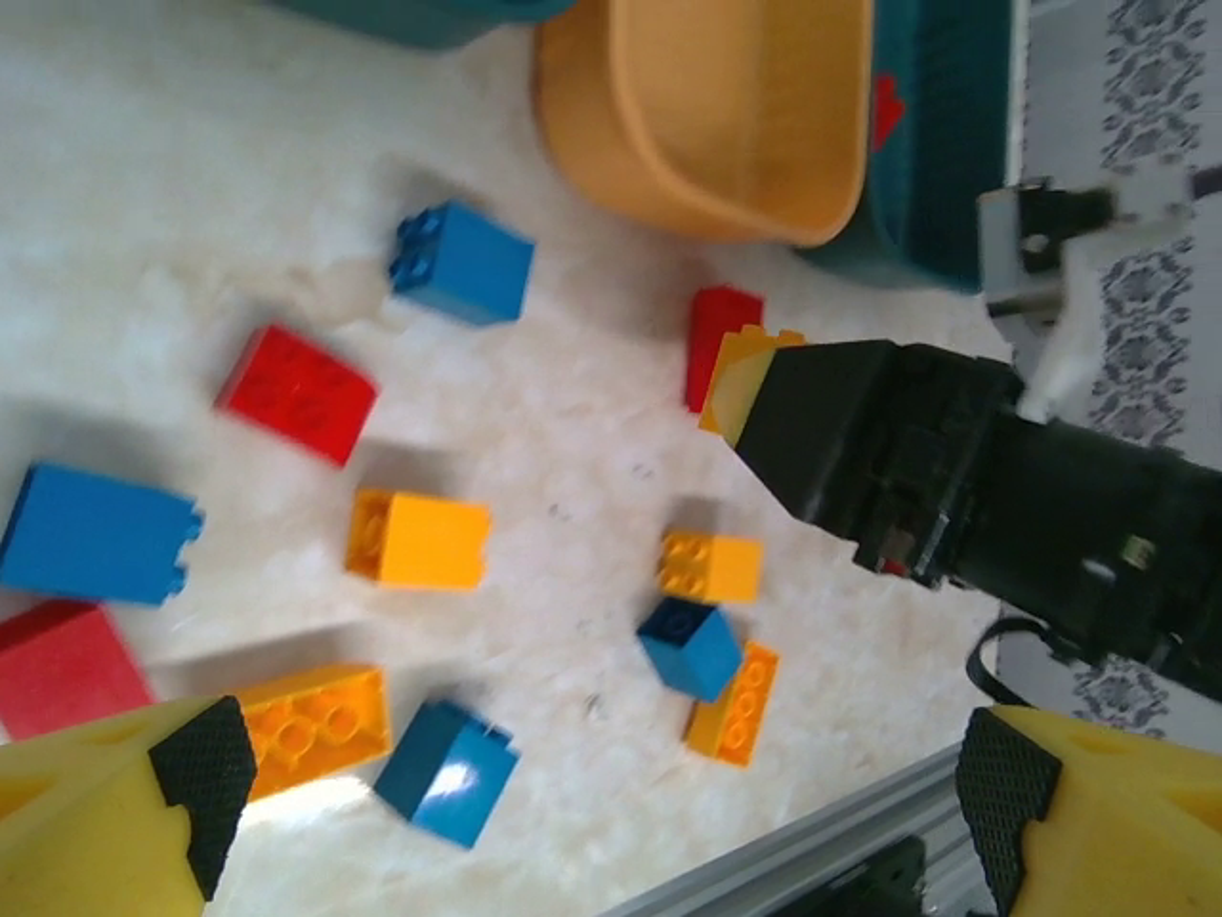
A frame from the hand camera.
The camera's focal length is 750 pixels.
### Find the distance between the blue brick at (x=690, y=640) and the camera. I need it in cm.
approx. 34.8 centimeters

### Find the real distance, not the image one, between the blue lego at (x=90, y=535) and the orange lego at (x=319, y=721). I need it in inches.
approx. 3.7 inches

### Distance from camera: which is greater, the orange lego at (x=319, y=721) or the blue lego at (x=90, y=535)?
the orange lego

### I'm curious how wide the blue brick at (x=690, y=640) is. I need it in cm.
approx. 4.9 centimeters

